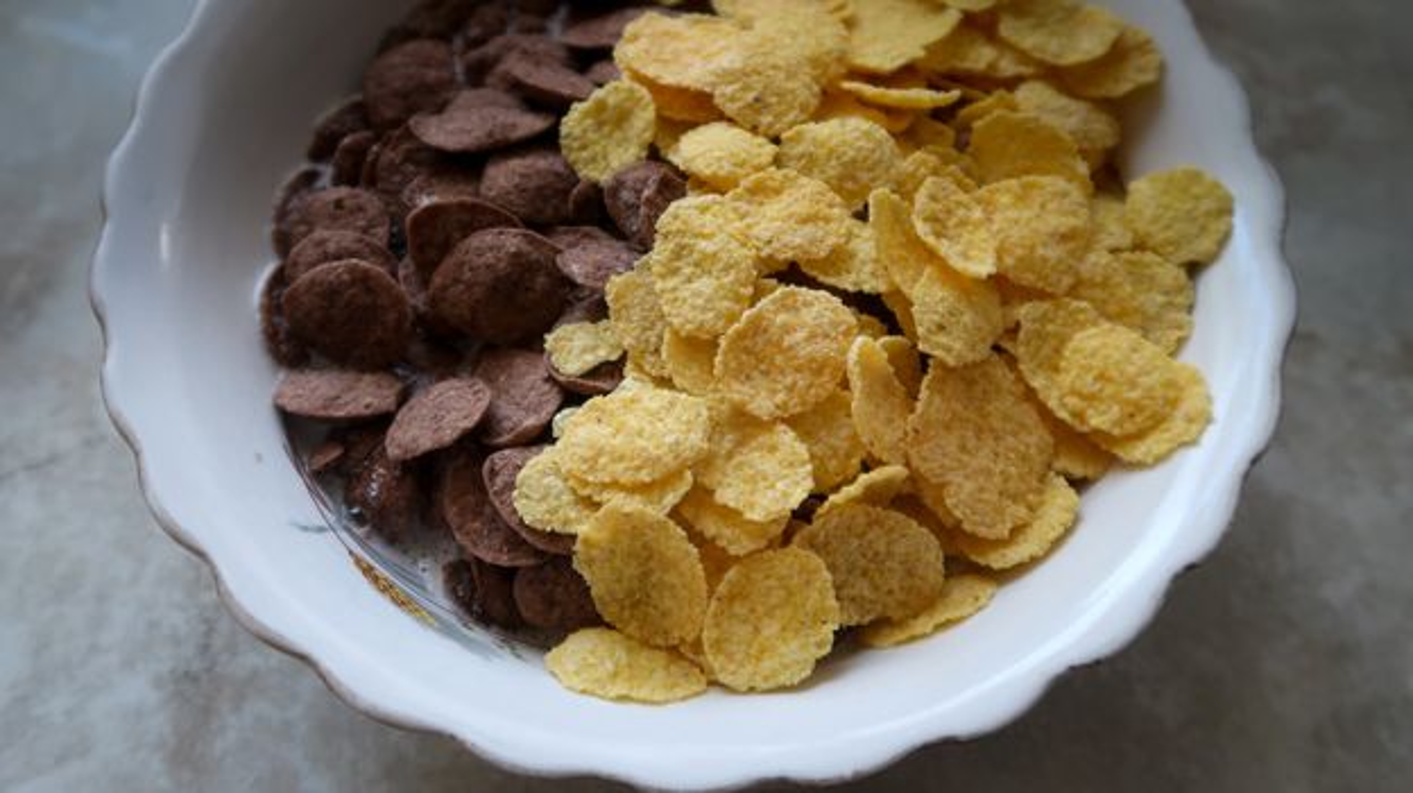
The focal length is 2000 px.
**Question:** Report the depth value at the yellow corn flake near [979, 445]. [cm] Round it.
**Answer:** 28 cm

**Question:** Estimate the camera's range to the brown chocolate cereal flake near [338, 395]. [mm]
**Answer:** 288 mm

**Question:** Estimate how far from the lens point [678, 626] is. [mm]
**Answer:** 272 mm

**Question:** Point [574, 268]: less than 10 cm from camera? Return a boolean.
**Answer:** False

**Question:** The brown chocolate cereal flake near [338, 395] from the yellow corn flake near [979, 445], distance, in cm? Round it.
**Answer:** 9 cm

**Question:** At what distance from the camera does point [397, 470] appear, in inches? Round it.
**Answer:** 11 in

